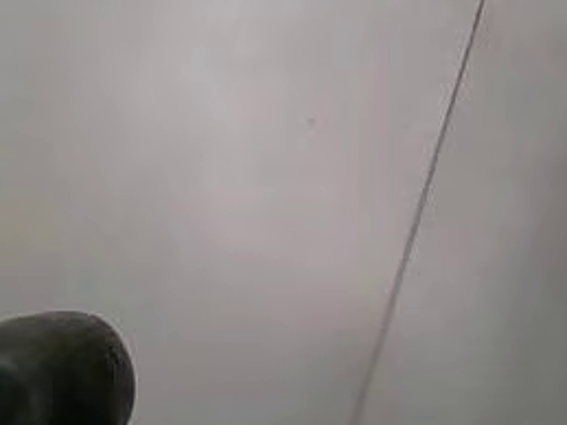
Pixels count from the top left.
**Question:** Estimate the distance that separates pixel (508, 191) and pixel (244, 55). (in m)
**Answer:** approx 0.220 metres

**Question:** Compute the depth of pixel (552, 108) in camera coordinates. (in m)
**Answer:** That's 0.648 metres.

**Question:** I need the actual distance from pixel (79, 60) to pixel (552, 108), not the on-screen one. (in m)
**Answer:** roughly 0.352 metres

